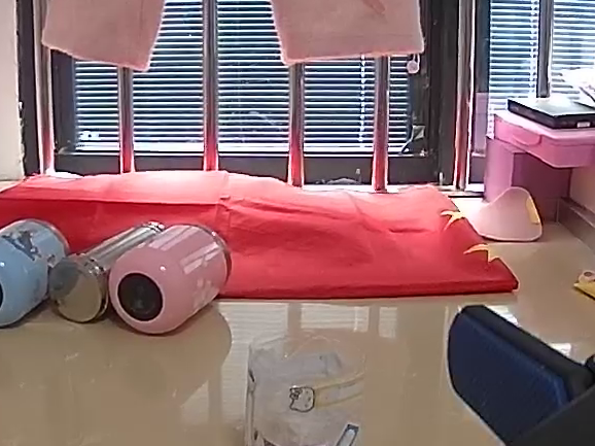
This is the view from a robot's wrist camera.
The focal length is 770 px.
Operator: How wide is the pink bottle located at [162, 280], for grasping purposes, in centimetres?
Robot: 7.9 centimetres
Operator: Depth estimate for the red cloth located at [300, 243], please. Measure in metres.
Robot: 0.888 metres
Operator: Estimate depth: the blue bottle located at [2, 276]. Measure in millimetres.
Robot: 670 millimetres
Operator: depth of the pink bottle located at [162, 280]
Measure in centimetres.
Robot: 65.2 centimetres
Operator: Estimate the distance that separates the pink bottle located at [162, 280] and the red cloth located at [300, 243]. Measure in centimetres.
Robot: 27.9 centimetres
